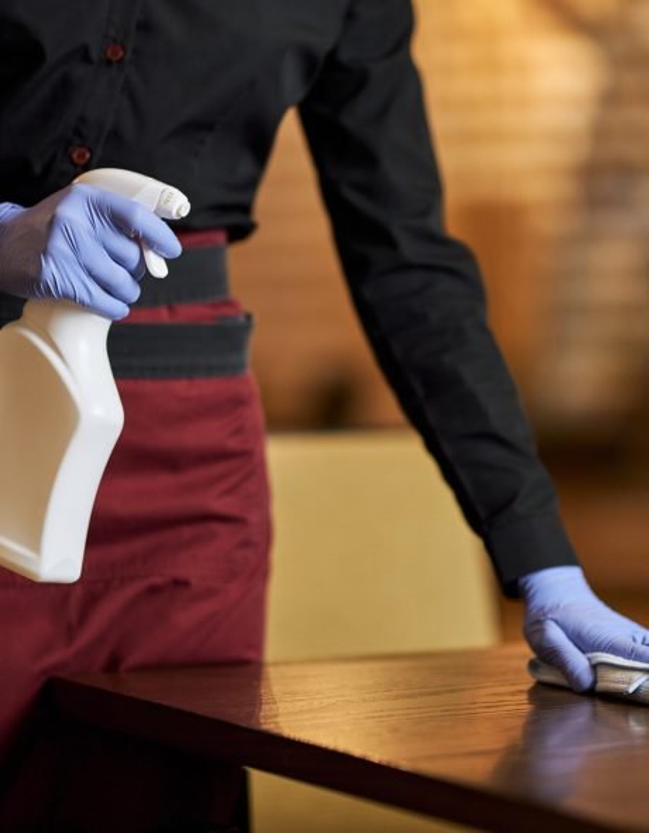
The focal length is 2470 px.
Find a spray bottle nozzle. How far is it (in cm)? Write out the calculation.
Location: (148, 198)
Edge pixels: (114, 168), (168, 273)
Size in the image = √((168 - 114)² + (273 - 168)²) = 118 px
True size ≈ 9.8 cm
Distance = focal length · true size / size in the image = 2470 · 9.8 / 118 = 205.1 cm
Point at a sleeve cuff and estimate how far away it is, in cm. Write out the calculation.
Location: (528, 549)
Edge pixels: (493, 561), (566, 535)
Size in the image = √((566 - 493)² + (561 - 535)²) = 77 px
True size ≈ 7.3 cm
Distance = focal length · true size / size in the image = 2470 · 7.3 / 77 = 234.2 cm
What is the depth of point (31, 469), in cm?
203.5
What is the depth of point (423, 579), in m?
2.992
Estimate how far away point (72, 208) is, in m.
2.051
